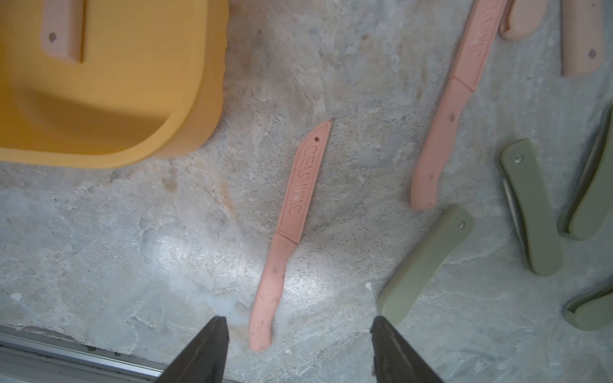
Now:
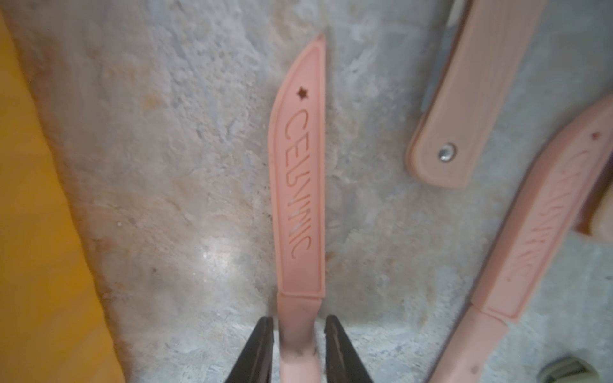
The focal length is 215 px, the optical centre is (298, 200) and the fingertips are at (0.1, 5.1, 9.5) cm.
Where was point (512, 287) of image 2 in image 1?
[470, 65]
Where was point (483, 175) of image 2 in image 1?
out of view
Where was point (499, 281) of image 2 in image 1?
[461, 58]
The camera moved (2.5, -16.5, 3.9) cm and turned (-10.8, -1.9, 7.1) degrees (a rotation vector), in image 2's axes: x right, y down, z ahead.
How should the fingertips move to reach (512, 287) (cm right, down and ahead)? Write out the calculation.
Same point in image 1: (470, 65)
Lens distortion: small
Without the rotation = (470, 65) rotated by (10.8, 1.9, -7.1) degrees = (489, -32)
Parallax in y = -32 - 287 = -319 px
Pixels from centre = -32 - 200 = -232 px
Depth = (focal length * move down - pixels from centre * move ahead) / parallax = (215 * (-16.5) - (-232) * 3.9) / (-319) = (-3547.5 - (-904.8)) / (-319) = -2642.7 / (-319) = 8.3 cm
Right of the camera: about 8.3 cm
Down from the camera: about 3.1 cm
From the fingertips = (right, down, depth) - fingertips = (8.3, 3.1, 8.3) - (0.1, 5.1, 9.5) = (8.2, -2.0, -1.2) cm
Is that point where the fingertips would close? no
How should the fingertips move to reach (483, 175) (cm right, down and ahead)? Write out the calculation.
Same point in image 1: out of view, so can't triangulate
Depth by eye: about 8.2 cm
Right of the camera = (x - centre x) * depth / focal length = (483 - 298) * 8.2 / 215 = 7.1 cm
Down from the camera = (y - centre y) * depth / focal length = (175 - 200) * 8.2 / 215 = -1.0 cm
From the fingertips = (right, down, depth) - fingertips = (7.1, -1.0, 8.2) - (0.1, 5.1, 9.5) = (7.0, -6.1, -1.3) cm
Is that point where the fingertips would close? no
